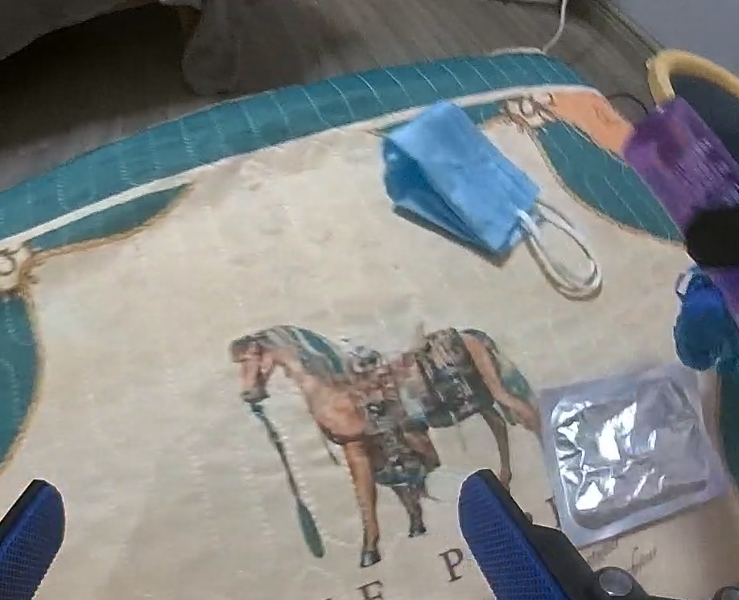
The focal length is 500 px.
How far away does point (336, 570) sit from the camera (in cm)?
16.4

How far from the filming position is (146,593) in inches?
5.83

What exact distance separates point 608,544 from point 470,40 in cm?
82.9

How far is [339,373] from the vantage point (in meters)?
0.205

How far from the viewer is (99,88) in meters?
0.650

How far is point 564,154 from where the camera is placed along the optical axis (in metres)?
0.280

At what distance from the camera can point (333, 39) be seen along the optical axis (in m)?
0.745

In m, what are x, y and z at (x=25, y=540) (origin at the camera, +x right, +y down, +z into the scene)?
(-0.065, 0.047, 0.071)

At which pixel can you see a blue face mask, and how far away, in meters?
(457, 187), 0.232 meters

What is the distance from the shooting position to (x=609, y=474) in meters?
0.181

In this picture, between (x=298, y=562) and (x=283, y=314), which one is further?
(x=283, y=314)

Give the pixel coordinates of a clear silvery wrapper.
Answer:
(626, 449)

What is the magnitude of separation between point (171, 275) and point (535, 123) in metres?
0.234

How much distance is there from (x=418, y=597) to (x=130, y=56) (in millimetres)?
856

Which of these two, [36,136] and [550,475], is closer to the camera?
[550,475]

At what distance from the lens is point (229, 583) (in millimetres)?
156

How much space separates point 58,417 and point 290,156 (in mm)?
175

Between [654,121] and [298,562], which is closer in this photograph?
[654,121]

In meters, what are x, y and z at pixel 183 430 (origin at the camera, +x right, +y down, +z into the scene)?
(-0.074, 0.053, 0.185)
